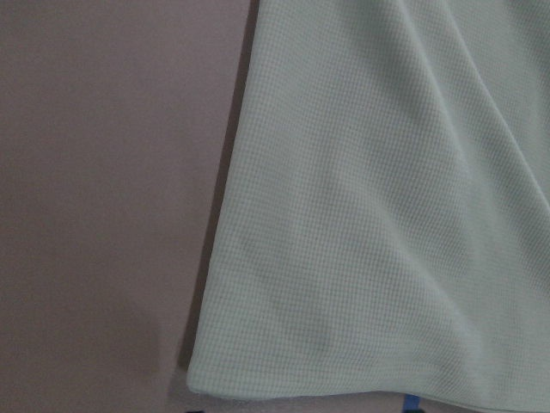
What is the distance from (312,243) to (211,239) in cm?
4.7

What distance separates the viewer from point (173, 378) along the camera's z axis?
0.559ft

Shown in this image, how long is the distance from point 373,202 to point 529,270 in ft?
0.385

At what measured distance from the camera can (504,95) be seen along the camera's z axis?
0.242m

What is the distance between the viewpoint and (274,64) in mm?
188

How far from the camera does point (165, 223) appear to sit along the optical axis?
0.562ft

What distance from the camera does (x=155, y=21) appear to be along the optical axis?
174mm

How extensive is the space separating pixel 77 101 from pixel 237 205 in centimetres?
7.7

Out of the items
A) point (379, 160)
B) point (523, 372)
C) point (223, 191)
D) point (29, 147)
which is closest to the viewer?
point (29, 147)

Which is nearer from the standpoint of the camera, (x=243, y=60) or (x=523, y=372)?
(x=243, y=60)

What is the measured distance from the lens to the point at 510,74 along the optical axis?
0.244 m

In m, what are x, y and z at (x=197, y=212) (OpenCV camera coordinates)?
(-0.035, 0.001, 0.177)

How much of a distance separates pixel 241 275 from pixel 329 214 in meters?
0.052

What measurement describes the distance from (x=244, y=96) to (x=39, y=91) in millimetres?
84

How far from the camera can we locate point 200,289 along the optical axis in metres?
0.176

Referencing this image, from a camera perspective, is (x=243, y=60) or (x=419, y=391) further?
(x=419, y=391)

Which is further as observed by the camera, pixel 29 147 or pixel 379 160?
pixel 379 160

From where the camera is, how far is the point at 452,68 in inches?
8.81

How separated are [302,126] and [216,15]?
0.212ft

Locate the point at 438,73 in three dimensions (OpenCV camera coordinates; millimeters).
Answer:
(91, -75, 222)

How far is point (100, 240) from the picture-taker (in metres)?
0.163

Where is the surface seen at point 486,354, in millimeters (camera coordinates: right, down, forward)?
(119, 82, 224)

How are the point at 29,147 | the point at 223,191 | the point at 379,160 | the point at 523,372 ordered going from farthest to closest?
the point at 523,372 → the point at 379,160 → the point at 223,191 → the point at 29,147
